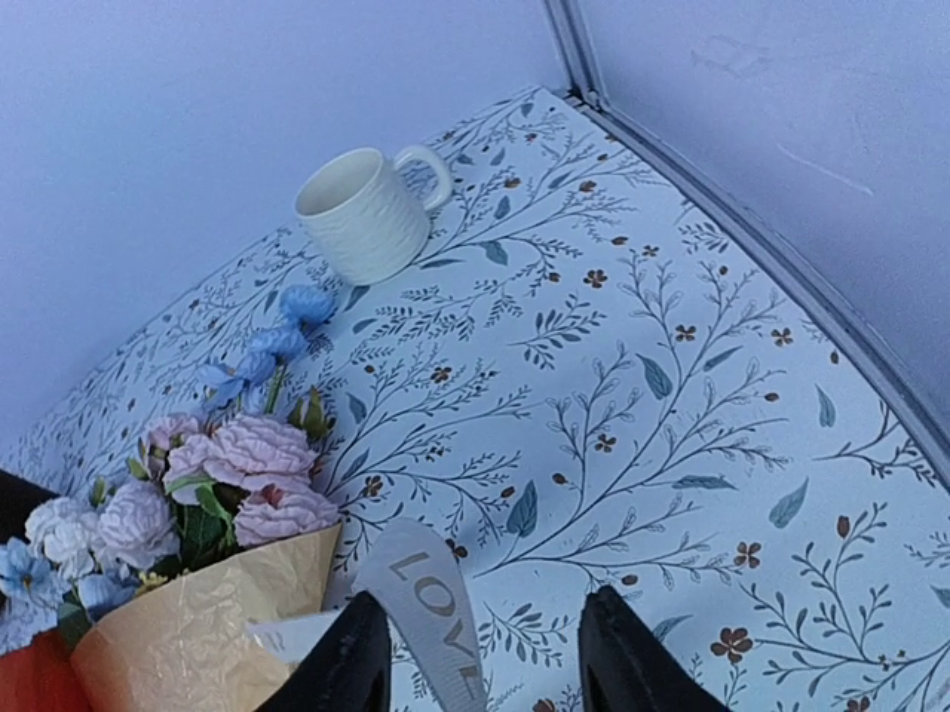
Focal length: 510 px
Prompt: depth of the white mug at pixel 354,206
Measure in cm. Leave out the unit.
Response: 37.2

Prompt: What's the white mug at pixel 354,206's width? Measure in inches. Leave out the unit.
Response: 5.0

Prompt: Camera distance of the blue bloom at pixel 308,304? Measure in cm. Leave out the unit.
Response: 40.2

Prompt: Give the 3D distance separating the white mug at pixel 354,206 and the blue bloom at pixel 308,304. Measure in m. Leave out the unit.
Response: 0.091

